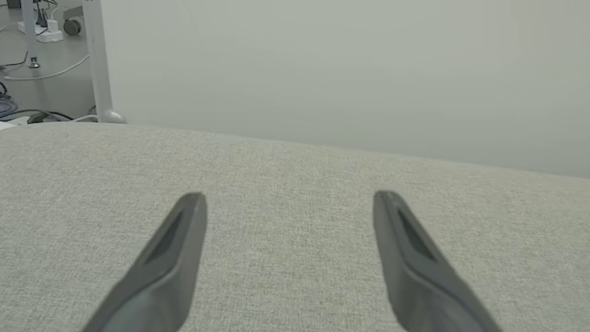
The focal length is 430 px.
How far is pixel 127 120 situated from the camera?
0.717 metres

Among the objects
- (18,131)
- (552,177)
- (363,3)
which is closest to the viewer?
(18,131)

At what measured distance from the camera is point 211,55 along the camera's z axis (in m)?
0.645

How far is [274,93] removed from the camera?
669 millimetres

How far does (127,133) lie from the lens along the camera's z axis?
43.5 cm

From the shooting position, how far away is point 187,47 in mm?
640

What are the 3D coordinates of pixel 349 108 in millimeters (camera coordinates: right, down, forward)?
(84, -90, 673)

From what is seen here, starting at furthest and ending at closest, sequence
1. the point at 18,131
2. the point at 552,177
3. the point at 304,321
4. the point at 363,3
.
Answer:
the point at 363,3 > the point at 552,177 > the point at 18,131 > the point at 304,321

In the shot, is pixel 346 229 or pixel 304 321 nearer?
pixel 304 321

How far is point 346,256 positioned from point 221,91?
446 mm

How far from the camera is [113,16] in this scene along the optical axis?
0.624m

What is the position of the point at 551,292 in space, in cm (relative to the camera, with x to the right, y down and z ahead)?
(17.4, 8.6, 29.2)

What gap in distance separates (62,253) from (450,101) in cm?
57.0

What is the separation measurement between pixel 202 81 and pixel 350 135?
0.252 m

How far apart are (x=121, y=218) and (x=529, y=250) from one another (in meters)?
0.308

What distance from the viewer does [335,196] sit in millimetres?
359

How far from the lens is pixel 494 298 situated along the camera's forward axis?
0.280m

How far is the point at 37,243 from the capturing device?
10.83 inches

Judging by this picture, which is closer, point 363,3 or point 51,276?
point 51,276

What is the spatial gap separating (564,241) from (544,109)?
0.379 metres

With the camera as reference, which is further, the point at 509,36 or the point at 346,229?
the point at 509,36

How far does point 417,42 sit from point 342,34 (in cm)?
10.7

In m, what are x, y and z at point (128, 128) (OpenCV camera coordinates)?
(-0.182, -0.041, 0.456)
